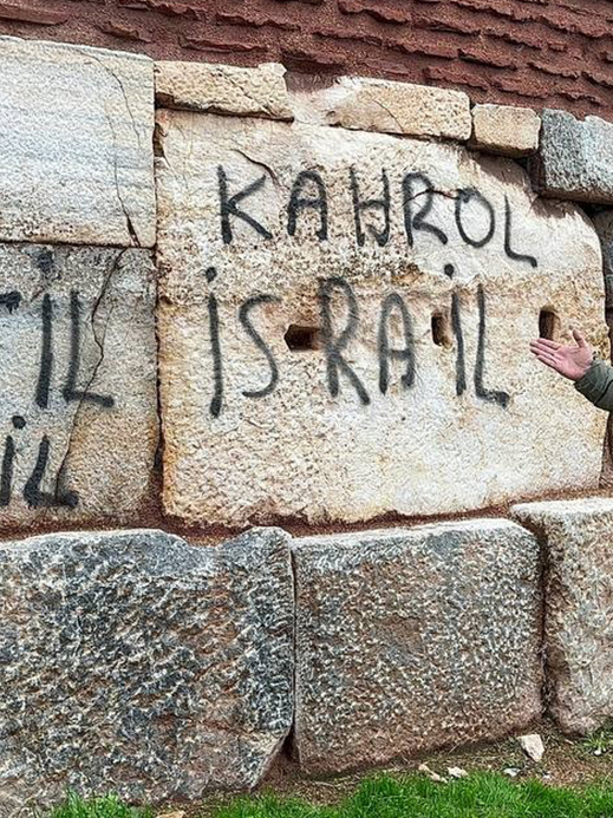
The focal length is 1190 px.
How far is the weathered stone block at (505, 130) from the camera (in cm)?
459.4
